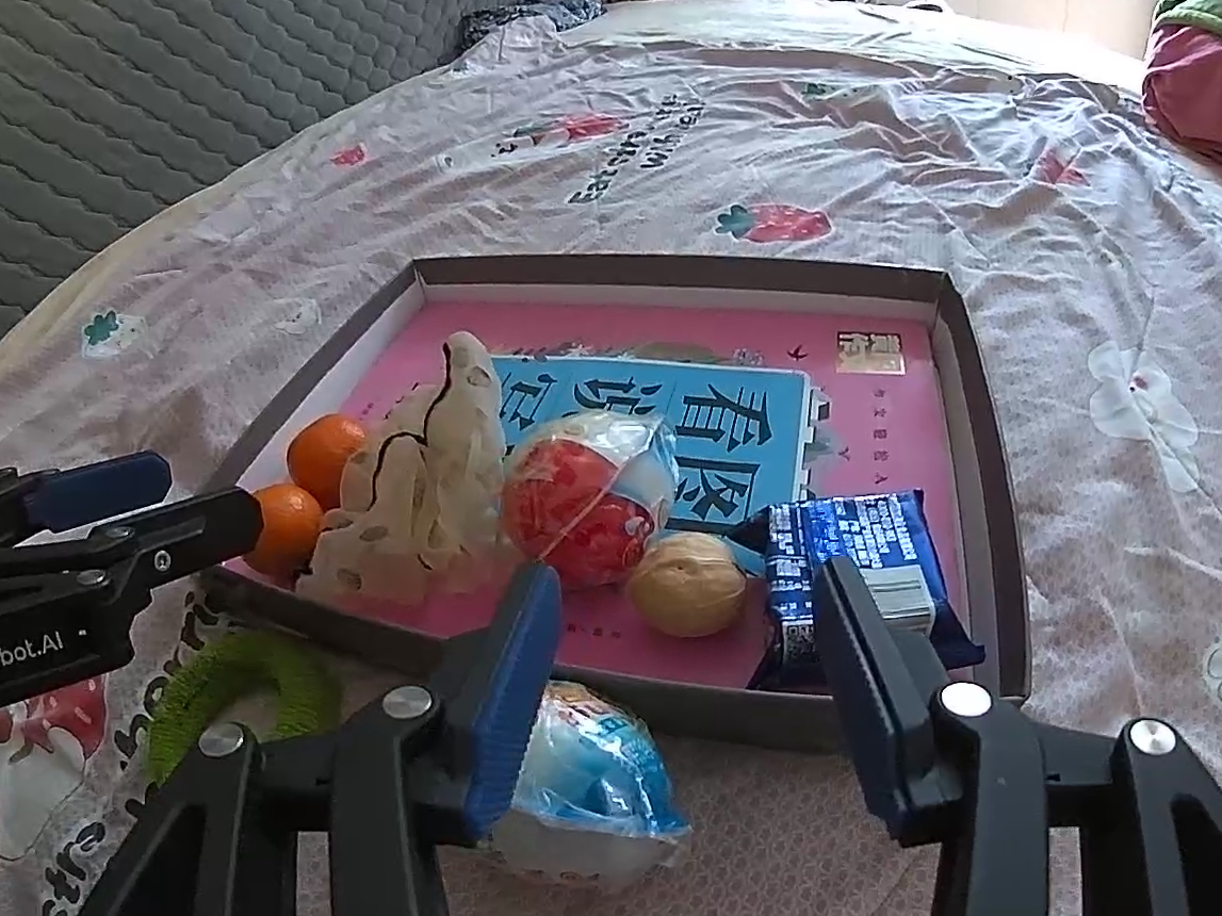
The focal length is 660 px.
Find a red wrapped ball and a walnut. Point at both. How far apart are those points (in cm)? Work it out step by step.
Red wrapped ball: pixel (586, 503), depth ≈ 18.1 cm
Walnut: pixel (687, 583), depth ≈ 18.0 cm
Difference in the image plane ≈ 3.6 cm
Depth difference = 18.1 - 18.0 = 0.1 cm
Total distance = √(difference in the image plane² + depth difference²) = √(3.6² + 0.1²) = 3.6 cm
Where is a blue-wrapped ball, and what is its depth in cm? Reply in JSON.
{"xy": [586, 780], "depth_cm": 11.8}
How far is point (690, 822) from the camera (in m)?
0.15
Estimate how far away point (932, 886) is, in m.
0.13
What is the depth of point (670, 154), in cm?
51.4
